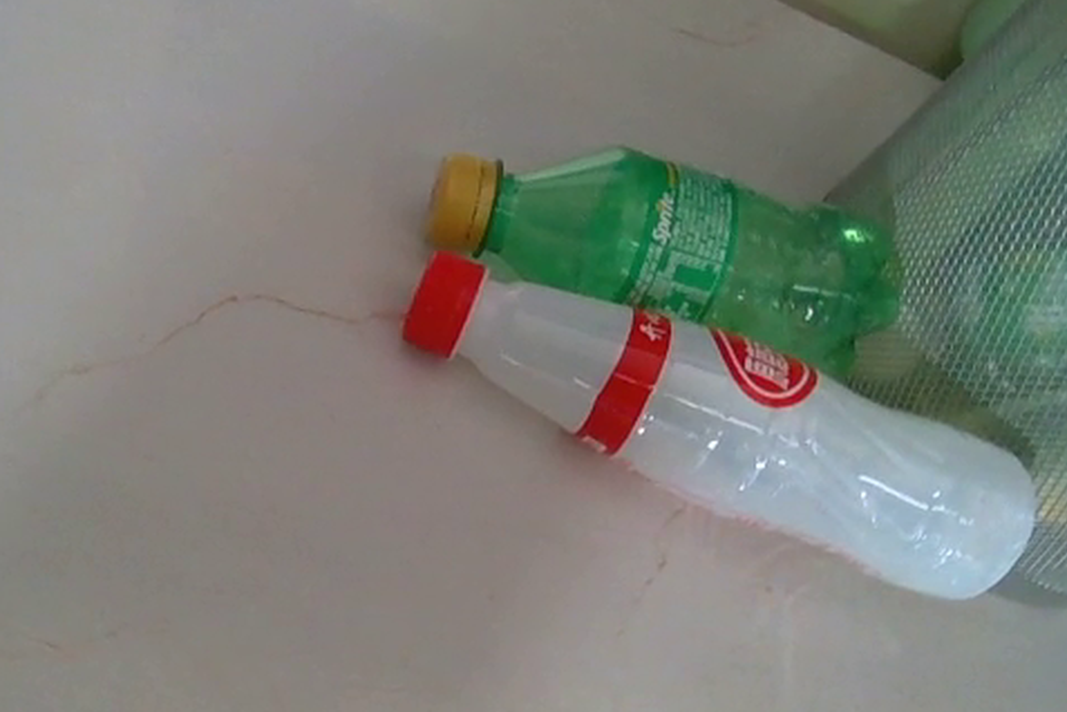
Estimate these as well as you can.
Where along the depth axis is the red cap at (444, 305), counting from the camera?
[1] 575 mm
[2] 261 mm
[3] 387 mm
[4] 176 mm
[2] 261 mm
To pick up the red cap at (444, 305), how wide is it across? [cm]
1.7 cm
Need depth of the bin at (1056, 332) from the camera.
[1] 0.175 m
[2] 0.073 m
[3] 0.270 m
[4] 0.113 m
[3] 0.270 m
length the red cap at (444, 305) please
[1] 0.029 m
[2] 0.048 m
[1] 0.029 m
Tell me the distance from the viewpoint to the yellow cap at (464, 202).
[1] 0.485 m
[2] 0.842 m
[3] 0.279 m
[3] 0.279 m
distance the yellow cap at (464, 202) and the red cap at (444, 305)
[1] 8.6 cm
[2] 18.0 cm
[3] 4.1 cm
[3] 4.1 cm
